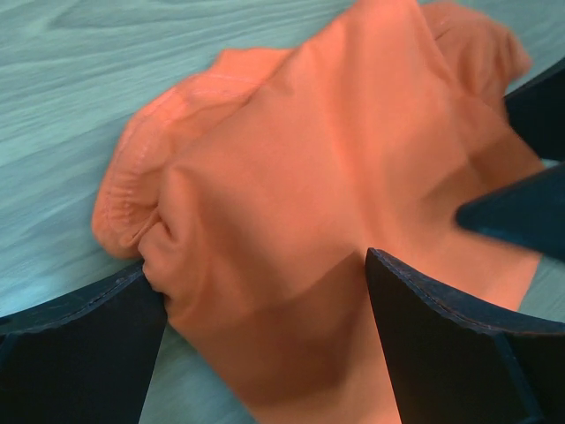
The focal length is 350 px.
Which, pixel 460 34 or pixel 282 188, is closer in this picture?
pixel 282 188

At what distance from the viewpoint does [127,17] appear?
0.506ft

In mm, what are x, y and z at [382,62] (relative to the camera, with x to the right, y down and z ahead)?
(49, -77, 172)

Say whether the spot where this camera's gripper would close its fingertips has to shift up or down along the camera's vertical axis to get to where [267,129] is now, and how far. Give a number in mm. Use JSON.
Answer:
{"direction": "up", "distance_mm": 53}

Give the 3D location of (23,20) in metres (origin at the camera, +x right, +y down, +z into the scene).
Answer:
(-0.106, -0.080, 0.139)

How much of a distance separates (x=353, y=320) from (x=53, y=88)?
159 millimetres

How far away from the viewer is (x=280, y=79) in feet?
0.504

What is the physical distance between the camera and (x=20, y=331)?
6.4 centimetres

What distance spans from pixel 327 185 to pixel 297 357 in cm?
7.4

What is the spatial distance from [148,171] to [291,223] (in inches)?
2.44

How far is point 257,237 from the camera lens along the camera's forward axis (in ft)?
0.441

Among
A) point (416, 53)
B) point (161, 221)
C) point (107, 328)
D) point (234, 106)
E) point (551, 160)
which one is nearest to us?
point (107, 328)

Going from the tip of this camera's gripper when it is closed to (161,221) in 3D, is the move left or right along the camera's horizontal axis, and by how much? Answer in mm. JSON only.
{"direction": "left", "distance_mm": 42}

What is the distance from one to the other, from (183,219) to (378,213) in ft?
0.301

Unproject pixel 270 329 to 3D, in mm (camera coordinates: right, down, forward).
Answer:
(-6, 46, 140)

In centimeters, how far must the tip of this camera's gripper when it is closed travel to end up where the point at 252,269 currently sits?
1.5

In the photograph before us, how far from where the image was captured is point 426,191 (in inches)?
7.12

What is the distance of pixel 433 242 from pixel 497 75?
4.35 inches

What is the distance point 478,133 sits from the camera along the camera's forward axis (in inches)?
7.59

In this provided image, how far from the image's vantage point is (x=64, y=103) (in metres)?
0.143

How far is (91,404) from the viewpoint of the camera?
0.085 meters

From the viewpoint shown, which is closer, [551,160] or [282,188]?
[282,188]

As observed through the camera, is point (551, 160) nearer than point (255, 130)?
No

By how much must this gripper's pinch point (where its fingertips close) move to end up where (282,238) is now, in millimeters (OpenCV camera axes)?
(5, -8, -12)

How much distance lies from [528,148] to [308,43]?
14.2 cm

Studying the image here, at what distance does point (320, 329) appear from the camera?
14.3 cm

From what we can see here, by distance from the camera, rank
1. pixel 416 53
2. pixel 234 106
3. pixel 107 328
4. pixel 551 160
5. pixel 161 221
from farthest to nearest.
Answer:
pixel 551 160, pixel 416 53, pixel 234 106, pixel 161 221, pixel 107 328
